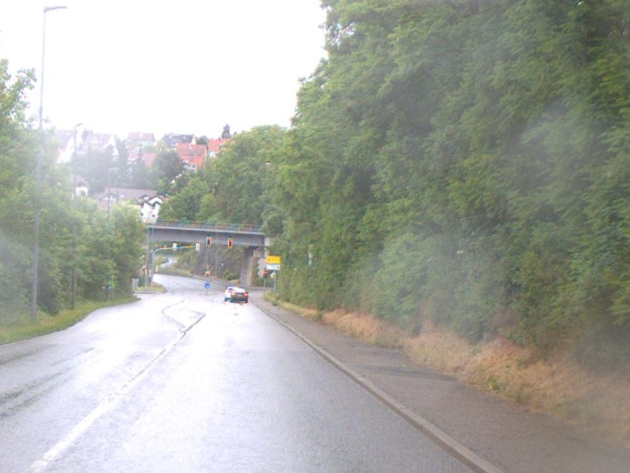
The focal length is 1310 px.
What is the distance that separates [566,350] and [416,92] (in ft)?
57.8

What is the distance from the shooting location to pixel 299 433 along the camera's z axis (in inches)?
555

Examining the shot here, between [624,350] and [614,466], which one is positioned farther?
[624,350]

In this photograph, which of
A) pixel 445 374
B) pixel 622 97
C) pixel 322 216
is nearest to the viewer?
pixel 622 97

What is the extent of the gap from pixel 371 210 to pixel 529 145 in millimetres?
26043

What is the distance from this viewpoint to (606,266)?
1847 centimetres

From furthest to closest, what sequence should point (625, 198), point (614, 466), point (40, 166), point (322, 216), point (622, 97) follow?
point (322, 216), point (40, 166), point (622, 97), point (625, 198), point (614, 466)

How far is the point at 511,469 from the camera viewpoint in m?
11.1

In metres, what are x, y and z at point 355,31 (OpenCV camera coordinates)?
(1.11, -5.30, 35.91)

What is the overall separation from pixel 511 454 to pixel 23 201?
30576mm

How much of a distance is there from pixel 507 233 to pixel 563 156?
16.4 feet

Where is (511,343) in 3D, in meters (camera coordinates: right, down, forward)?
(3.72, 1.92, 24.90)

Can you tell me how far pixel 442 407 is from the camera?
56.5ft

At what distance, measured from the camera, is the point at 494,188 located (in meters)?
25.0

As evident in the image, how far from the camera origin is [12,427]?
561 inches

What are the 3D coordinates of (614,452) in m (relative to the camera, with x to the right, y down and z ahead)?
(3.05, 2.09, 13.40)

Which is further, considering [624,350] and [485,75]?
[485,75]

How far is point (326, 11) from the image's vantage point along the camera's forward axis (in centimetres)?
3392

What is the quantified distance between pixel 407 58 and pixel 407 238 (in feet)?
43.3

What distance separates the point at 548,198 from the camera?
70.2 feet

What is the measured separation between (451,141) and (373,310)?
64.9 ft

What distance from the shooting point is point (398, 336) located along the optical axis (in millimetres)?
38245

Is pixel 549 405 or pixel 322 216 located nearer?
pixel 549 405
